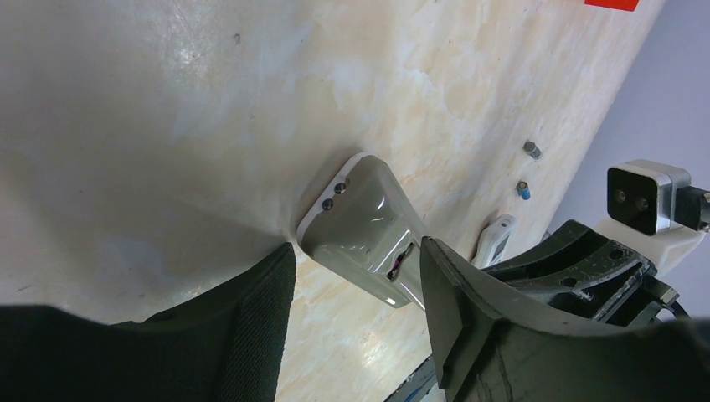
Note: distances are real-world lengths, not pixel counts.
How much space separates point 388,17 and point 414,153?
0.246 ft

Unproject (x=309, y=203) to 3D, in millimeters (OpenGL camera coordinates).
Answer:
(-21, -1, -147)

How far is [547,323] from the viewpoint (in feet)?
0.238

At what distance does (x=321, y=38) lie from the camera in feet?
0.372

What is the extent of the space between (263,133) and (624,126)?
750mm

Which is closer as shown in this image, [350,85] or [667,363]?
[667,363]

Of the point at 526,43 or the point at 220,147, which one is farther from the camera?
the point at 526,43

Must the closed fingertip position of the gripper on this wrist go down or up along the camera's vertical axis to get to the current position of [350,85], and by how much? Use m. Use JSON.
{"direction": "up", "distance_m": 0.062}

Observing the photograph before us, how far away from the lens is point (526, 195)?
407 millimetres

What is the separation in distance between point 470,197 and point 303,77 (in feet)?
0.683

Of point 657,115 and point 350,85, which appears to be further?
point 657,115

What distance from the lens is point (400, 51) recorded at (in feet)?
0.473

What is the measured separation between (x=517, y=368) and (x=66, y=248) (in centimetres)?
10.3

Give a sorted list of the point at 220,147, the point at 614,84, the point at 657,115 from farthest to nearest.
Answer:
the point at 657,115 > the point at 614,84 > the point at 220,147

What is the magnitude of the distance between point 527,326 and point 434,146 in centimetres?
14.7

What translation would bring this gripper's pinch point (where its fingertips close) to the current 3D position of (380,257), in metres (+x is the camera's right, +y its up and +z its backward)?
(0.009, -0.007, -0.018)

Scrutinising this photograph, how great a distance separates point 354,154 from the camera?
15.4 cm

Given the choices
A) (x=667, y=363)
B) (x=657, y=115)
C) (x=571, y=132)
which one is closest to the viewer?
(x=667, y=363)

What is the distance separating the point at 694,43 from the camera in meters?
0.565

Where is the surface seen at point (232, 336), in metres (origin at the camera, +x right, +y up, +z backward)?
(-0.025, -0.026, -0.070)

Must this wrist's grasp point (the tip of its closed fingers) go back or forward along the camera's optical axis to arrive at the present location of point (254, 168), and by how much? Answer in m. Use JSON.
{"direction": "back", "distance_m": 0.031}

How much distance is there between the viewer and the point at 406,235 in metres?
0.176

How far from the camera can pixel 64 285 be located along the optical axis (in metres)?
0.091

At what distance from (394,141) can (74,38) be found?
0.124 metres

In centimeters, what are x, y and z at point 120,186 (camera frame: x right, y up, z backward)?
(-6.0, 0.4, -8.9)

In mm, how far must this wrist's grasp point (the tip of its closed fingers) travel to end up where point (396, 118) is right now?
61

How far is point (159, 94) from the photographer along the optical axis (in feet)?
0.283
